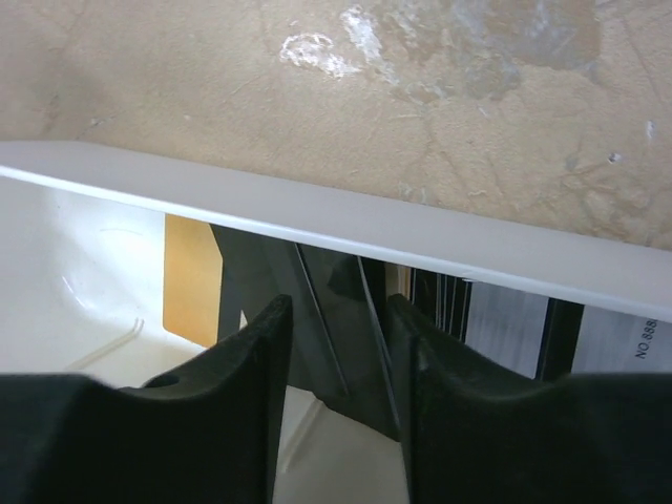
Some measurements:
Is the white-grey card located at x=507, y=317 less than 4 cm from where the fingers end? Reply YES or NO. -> NO.
